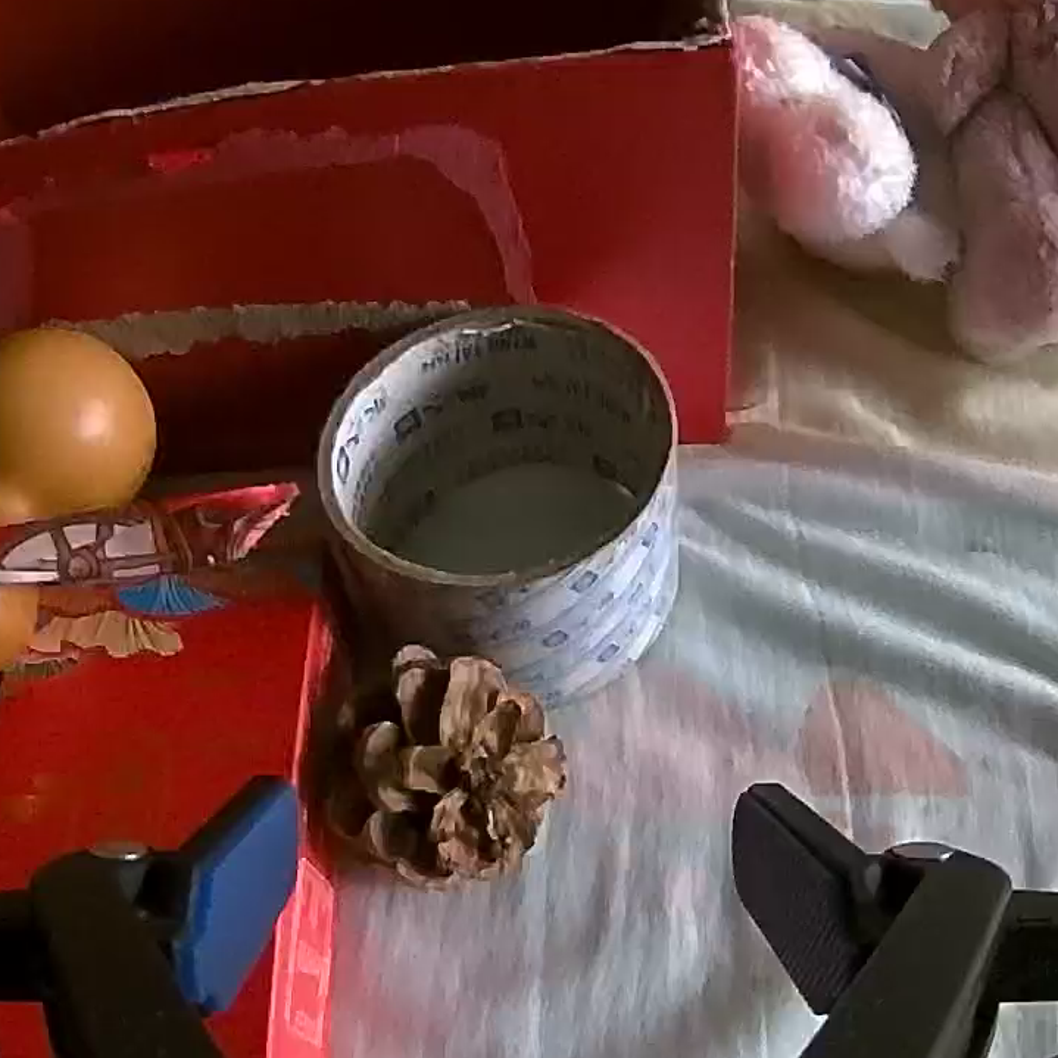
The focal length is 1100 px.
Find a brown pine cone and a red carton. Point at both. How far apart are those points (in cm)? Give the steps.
Brown pine cone: pixel (449, 767), depth ≈ 21.8 cm
Red carton: pixel (278, 102), depth ≈ 22.0 cm
Gap across the image ≈ 14.5 cm
Depth gap = 22.0 - 21.8 = 0.2 cm
Total distance = sqrt(gap across the image^2 + depth gap^2) = sqrt(14.5^2 + 0.2^2) = 14.5 cm
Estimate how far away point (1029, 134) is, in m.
0.270
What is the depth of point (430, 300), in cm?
26.8
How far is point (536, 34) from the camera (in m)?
0.395
